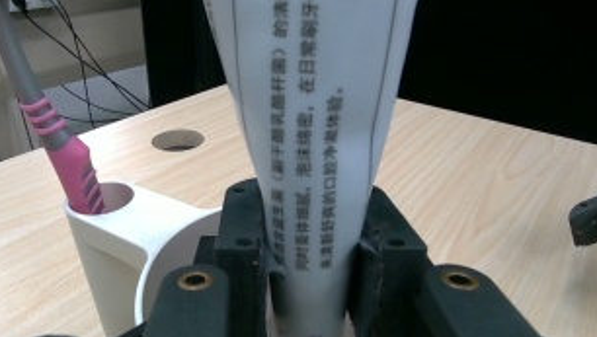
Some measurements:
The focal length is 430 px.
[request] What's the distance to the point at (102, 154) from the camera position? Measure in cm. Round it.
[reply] 36
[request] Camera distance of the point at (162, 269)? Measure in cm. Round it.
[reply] 11
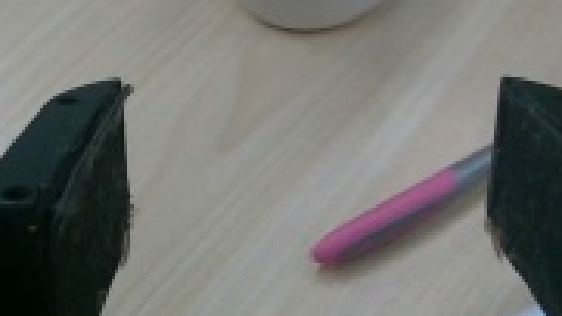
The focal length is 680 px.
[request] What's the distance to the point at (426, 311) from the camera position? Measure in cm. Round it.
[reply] 19
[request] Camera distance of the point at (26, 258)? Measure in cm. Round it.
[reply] 7
